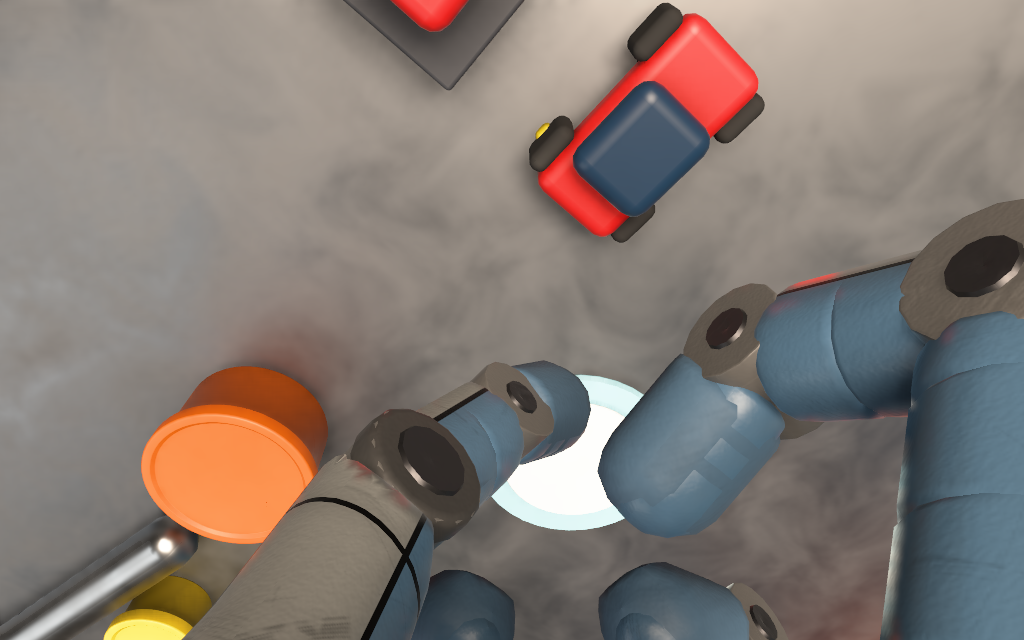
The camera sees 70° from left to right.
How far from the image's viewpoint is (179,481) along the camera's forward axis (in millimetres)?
399

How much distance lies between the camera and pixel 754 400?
8.0cm

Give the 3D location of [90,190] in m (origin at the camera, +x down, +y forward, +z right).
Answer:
(-0.066, 0.371, -0.215)

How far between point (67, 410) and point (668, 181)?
378mm

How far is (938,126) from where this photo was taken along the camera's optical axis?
349 millimetres

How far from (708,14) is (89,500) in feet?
1.549

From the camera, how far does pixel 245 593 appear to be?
0.186 feet

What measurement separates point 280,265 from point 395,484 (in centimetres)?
34.1

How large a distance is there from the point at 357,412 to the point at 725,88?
0.896ft

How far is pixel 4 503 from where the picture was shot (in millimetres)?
481

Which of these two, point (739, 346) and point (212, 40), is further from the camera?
point (212, 40)

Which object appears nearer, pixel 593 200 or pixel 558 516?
pixel 593 200

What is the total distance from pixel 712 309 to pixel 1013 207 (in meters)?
0.034

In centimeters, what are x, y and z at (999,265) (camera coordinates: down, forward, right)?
(-0.4, 5.8, 3.9)

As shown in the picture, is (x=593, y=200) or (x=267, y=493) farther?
(x=267, y=493)

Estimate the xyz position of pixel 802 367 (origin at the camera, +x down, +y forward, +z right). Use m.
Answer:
(0.005, 0.073, 0.029)

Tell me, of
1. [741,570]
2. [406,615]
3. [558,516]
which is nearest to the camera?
[406,615]

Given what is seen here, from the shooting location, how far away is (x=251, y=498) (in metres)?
0.405

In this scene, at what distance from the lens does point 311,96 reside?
34.6cm

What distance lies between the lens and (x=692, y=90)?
315 millimetres

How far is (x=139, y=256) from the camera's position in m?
0.389

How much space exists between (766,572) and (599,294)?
0.253m

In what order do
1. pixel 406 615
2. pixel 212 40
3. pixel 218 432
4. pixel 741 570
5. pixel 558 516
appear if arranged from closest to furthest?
pixel 406 615
pixel 212 40
pixel 218 432
pixel 558 516
pixel 741 570
